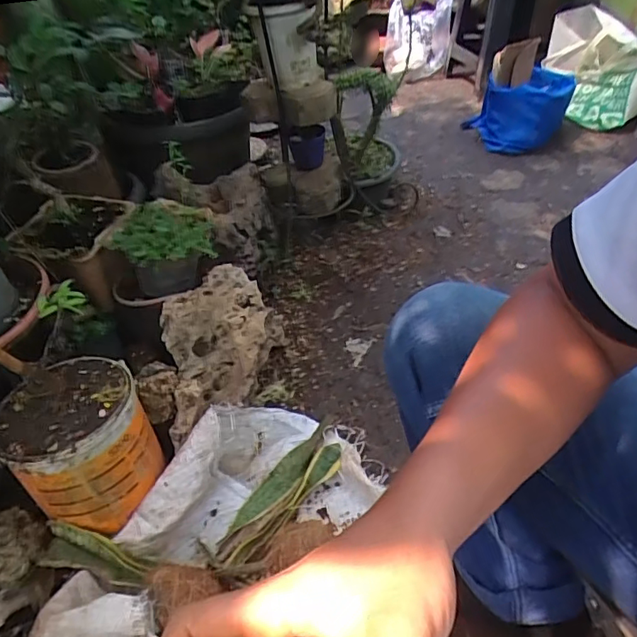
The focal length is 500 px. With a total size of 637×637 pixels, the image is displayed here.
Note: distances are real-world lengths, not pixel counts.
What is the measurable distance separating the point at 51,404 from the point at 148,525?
0.685 feet

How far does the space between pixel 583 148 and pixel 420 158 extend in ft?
1.67

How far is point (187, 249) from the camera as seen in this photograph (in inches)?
31.72

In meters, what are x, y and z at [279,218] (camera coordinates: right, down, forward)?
(-0.094, -0.243, 1.219)

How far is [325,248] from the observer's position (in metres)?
1.28

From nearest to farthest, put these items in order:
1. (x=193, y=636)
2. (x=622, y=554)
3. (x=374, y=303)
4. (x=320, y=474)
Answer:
(x=193, y=636) < (x=622, y=554) < (x=320, y=474) < (x=374, y=303)

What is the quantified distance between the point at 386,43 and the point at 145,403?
2.16 m

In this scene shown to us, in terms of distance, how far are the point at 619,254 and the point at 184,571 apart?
593 mm

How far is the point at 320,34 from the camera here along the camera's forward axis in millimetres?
1080

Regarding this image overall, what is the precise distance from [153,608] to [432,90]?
2005 mm

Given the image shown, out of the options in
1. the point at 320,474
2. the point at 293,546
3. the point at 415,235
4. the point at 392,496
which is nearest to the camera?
the point at 392,496

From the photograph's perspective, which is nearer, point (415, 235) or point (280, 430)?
point (280, 430)

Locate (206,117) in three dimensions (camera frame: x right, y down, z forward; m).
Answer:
(-0.243, -0.438, 1.096)

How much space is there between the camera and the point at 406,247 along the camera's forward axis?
1.28m

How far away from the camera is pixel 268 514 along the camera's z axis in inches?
29.51

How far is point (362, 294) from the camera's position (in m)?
1.15

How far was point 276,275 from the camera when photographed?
1187mm

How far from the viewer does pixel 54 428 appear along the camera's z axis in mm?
634

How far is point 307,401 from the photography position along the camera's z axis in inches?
36.70

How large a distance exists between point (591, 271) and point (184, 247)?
2.072 feet

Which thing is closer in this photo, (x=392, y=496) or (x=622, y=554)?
(x=392, y=496)

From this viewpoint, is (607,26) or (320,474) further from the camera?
(607,26)

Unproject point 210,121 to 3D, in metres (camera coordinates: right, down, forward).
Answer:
(-0.238, -0.435, 1.109)
